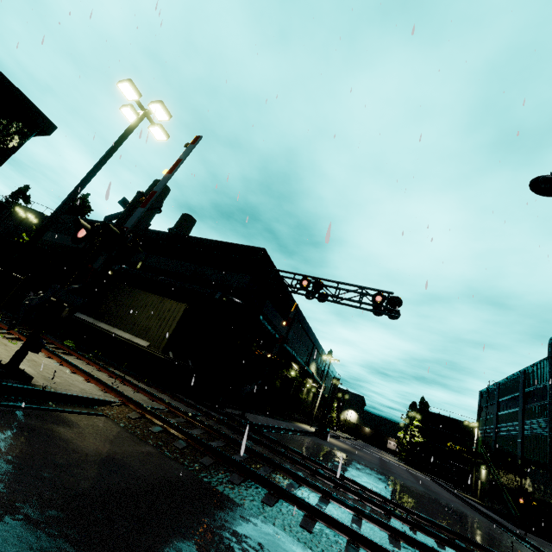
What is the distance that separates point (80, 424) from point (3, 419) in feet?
4.70

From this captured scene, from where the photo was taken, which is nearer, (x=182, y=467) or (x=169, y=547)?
(x=169, y=547)

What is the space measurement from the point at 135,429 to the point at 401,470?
135ft

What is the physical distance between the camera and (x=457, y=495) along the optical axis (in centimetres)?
3053

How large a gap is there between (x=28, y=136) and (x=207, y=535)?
21192 mm

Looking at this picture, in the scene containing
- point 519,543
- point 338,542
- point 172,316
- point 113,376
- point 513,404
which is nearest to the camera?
point 338,542

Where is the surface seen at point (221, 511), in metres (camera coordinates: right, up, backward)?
(-0.91, -3.92, -4.59)

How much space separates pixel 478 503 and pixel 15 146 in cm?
5251

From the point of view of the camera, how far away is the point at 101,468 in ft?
14.2

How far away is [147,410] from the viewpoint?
24.5ft

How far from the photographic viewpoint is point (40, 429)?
15.5 ft

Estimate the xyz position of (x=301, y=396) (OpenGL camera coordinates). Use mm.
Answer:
(3503, -16566, -38000)

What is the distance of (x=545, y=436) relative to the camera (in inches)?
987

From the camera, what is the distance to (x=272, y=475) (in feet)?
23.9

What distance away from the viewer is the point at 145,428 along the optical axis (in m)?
6.75

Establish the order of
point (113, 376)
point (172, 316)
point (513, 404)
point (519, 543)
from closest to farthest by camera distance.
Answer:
1. point (113, 376)
2. point (172, 316)
3. point (519, 543)
4. point (513, 404)

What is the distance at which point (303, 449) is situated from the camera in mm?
15945

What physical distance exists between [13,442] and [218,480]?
11.6ft

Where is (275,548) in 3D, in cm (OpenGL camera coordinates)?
(-1, -414, -420)

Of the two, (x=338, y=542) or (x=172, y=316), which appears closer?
(x=338, y=542)

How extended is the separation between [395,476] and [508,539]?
9169 mm

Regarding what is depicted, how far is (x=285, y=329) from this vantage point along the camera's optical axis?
57.8 feet
